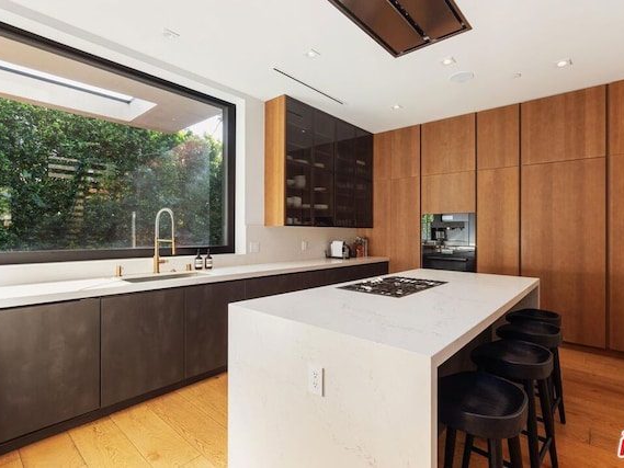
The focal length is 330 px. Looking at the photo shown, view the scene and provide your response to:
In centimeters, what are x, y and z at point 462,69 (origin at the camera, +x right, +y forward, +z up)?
(132, 286, 145)

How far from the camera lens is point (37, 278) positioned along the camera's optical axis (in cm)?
225

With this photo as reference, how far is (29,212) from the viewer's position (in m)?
2.31

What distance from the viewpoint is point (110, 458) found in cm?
177

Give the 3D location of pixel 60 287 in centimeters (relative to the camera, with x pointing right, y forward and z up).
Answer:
(-155, 208, -33)

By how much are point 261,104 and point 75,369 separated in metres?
2.94

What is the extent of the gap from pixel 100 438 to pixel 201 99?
2.90 meters

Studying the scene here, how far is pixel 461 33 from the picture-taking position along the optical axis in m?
2.27

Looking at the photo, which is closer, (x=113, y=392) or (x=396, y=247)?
(x=113, y=392)

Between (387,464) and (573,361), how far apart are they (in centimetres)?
302

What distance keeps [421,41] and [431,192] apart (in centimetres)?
231

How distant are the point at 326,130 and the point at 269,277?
205cm

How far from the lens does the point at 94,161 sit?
2.63m

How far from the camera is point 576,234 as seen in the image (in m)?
3.27

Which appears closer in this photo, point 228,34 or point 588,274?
point 228,34

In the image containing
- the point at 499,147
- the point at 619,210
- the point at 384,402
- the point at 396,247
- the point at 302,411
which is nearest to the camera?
the point at 384,402

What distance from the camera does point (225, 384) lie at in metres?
2.63

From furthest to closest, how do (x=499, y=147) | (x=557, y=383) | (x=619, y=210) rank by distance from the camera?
(x=499, y=147), (x=619, y=210), (x=557, y=383)

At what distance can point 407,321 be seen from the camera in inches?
50.9

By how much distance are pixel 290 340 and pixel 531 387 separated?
114 centimetres

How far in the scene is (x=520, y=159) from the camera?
11.8 feet

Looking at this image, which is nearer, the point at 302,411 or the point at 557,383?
the point at 302,411

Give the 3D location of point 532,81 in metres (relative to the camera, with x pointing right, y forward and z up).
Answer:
(2.10, 3.08, 1.45)
